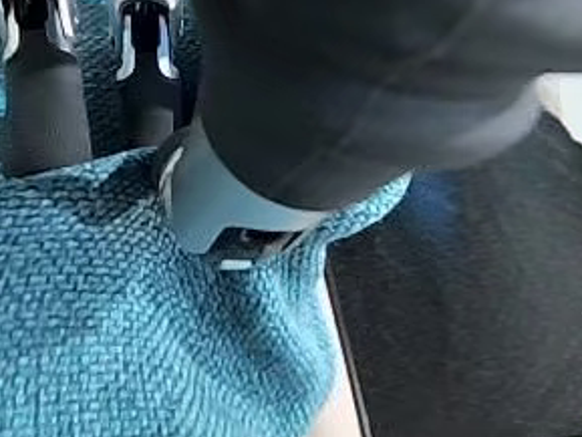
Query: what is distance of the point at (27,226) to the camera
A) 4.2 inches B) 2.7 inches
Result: A
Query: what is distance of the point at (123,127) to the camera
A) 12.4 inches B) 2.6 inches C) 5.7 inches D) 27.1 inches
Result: C
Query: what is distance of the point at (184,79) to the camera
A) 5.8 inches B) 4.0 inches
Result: A
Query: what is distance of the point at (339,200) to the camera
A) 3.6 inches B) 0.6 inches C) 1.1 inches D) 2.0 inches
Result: A
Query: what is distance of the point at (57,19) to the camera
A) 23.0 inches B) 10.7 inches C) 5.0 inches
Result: C
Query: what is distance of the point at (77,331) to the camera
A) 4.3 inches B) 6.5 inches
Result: A
